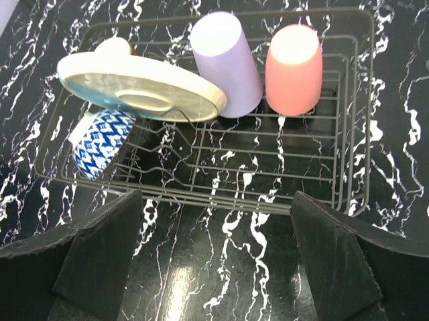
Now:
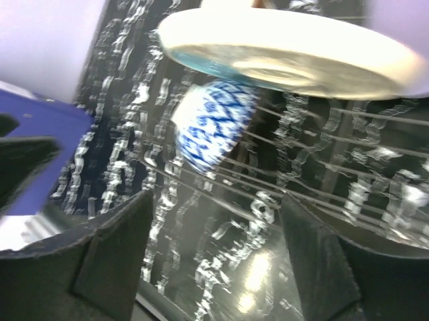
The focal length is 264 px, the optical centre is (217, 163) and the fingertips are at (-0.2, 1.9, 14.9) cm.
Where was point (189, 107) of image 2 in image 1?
[83, 127]
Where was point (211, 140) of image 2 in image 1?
[102, 149]
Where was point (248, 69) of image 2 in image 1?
[126, 97]
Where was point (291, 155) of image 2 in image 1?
[168, 165]
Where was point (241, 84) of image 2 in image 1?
[125, 111]
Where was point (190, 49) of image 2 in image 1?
[81, 79]
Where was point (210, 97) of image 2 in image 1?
[101, 119]
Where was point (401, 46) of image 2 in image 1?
[209, 82]
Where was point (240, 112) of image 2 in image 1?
[123, 128]
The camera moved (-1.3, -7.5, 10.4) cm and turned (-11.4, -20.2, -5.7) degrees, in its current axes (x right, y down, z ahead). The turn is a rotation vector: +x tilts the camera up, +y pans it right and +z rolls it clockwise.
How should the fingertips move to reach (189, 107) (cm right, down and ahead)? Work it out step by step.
Same point in image 1: (83, 127)
Lens distortion: small
Corrected for the turn = (83, 127) rotated by (11.4, 20.2, 5.7) degrees = (189, 69)
Shift in y = 69 - 107 = -38 px
Pixels from centre = 69 - 163 = -94 px
Depth = (focal length * move down - pixels from centre * move ahead) / shift = (264 * (-7.5) - (-94) * 10.4) / (-38) = (-1980 - (-977.6)) / (-38) = -1002.4 / (-38) = 26.4 cm
Right of the camera = (x - centre x) * depth / focal length = (189 - 217) * 26.4 / 264 = -2.8 cm
Down from the camera = (y - centre y) * depth / focal length = (107 - 163) * 26.4 / 264 = -5.6 cm
From the fingertips = (right, down, depth) - fingertips = (-2.8, -5.6, 26.4) - (-0.2, 1.9, 14.9) = (-2.6, -7.5, 11.5) cm
Between the fingers? no
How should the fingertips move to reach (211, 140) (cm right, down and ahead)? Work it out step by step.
Same point in image 1: (102, 149)
Lens distortion: small
Corrected for the turn = (102, 149) rotated by (11.4, 20.2, 5.7) degrees = (204, 92)
Shift in y = 92 - 140 = -48 px
Pixels from centre = 92 - 163 = -71 px
Depth = (focal length * move down - pixels from centre * move ahead) / shift = (264 * (-7.5) - (-71) * 10.4) / (-48) = (-1980 - (-738.4)) / (-48) = -1241.6 / (-48) = 25.9 cm
Right of the camera = (x - centre x) * depth / focal length = (211 - 217) * 25.9 / 264 = -0.6 cm
Down from the camera = (y - centre y) * depth / focal length = (140 - 163) * 25.9 / 264 = -2.3 cm
From the fingertips = (right, down, depth) - fingertips = (-0.6, -2.3, 25.9) - (-0.2, 1.9, 14.9) = (-0.4, -4.2, 11.0) cm
Between the fingers? no
